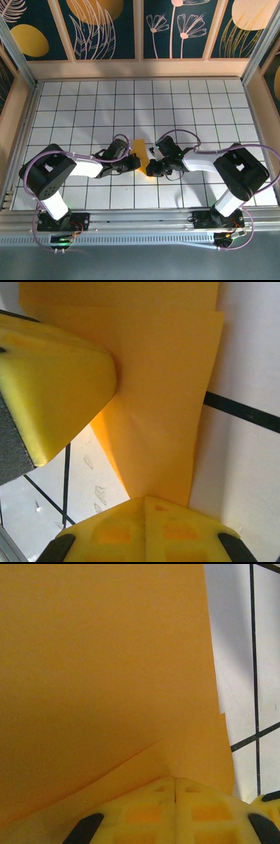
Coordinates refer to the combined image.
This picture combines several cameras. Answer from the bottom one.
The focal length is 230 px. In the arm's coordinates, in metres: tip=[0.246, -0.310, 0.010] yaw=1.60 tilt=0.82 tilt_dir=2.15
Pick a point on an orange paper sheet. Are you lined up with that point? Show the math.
Orange paper sheet: at (94, 669)
Where the gripper would land if lowered vertically: (168, 787)
Gap right in the picture ≈ -0.031 m
Gap up in the picture ≈ 0.047 m
Picture right, in the arm's axes = (cos(yaw), sin(yaw)) = (cos(1.60), sin(1.60)) = (-0.029, 1.000)
Picture up, in the arm's axes = (-sin(yaw), cos(yaw)) = (-1.000, -0.029)
Move = gap right · picture right + gap up · picture up = -0.031 · (-0.029, 1.000) + 0.047 · (-1.000, -0.029) = (-0.046, -0.032) m
New position = tip + move = (0.246, -0.310) + (-0.046, -0.032) = (0.200, -0.342) m
Distance to move = √((-0.046)² + (-0.032)²) = 0.056 m
Lined up (within 0.02 m)? 0.056 ≥ 0.02, so no
